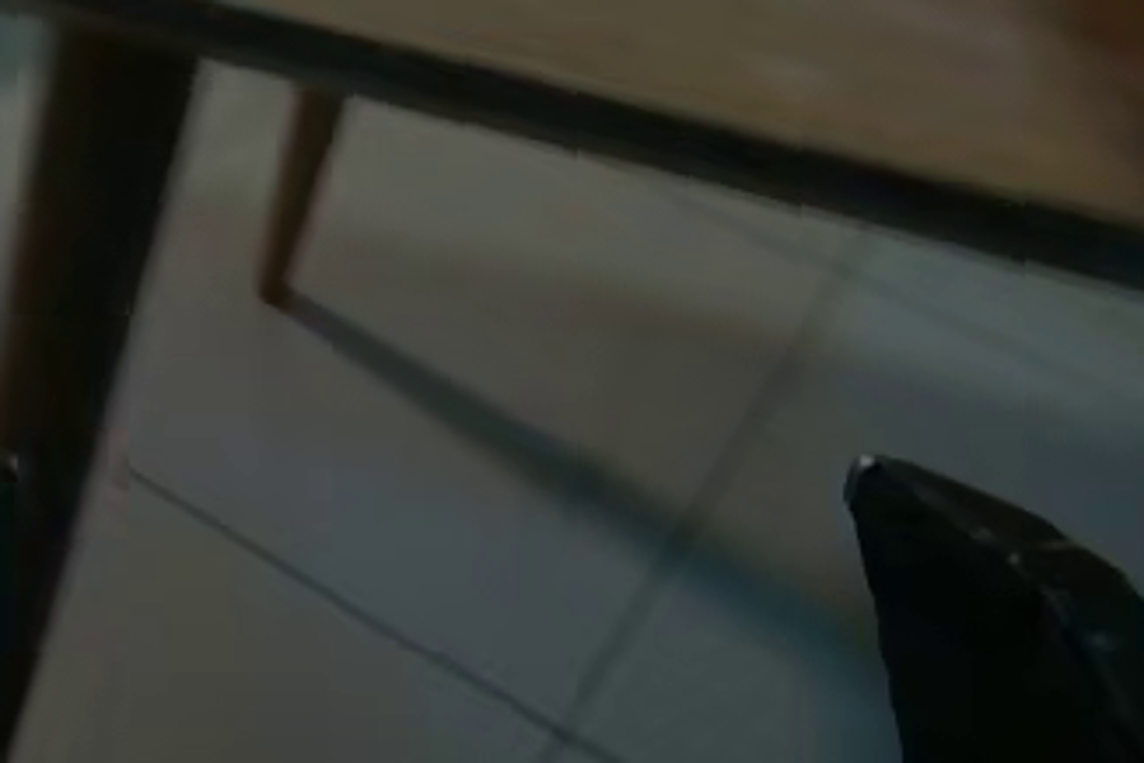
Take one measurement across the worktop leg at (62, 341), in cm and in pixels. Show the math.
Physical span: about 3.8 cm
Endpoints: (6, 328), (121, 356)
Span in pixels = sqrt((121 - 6)^2 + (356 - 328)^2) = 118 px
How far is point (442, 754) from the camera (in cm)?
91.4
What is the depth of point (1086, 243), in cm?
22.0
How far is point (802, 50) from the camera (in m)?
0.239
